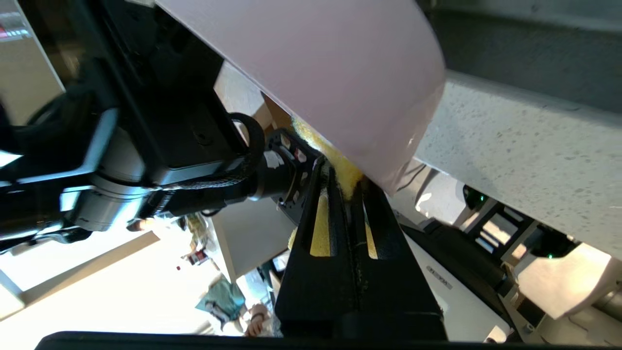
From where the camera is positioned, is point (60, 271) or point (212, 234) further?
point (60, 271)

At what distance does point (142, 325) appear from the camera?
3.223 m

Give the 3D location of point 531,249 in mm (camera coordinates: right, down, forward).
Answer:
(705, 234, 996)

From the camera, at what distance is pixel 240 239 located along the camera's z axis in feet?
6.613

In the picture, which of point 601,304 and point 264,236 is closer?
point 601,304

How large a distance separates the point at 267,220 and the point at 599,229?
6.698 ft

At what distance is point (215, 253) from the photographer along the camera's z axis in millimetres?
1677

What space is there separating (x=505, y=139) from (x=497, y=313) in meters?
0.257

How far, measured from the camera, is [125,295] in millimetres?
3235

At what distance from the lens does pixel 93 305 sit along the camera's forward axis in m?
3.090

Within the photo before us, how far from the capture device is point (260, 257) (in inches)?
77.40

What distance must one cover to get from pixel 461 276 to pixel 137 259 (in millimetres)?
3719

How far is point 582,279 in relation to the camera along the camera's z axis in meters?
0.871

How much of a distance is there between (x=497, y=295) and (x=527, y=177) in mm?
242

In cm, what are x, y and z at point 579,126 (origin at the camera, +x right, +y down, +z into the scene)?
(19.8, -3.7, 22.9)

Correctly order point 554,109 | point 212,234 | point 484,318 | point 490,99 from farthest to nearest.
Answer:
point 212,234 → point 484,318 → point 490,99 → point 554,109

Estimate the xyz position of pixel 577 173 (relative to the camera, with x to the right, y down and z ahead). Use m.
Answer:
(0.208, -0.002, 0.242)

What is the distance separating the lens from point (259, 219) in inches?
85.59

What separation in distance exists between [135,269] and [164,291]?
0.392 m

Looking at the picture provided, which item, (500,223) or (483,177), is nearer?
(483,177)

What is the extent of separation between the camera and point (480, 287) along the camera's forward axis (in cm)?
43.1

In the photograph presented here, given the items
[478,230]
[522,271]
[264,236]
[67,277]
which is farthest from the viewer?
[67,277]

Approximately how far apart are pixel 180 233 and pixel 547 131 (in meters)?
1.871
